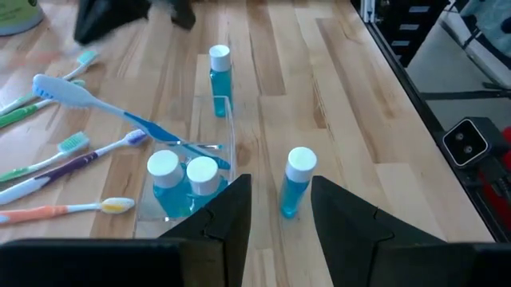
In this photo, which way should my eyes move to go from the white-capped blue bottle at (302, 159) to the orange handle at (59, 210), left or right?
Left.

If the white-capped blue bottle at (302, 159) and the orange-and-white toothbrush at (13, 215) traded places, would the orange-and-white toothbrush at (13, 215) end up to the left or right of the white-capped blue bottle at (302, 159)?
Right.

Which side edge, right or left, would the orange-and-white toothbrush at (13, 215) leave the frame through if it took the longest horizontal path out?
Right.

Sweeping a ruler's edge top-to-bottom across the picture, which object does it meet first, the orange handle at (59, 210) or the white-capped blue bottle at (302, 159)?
The white-capped blue bottle.

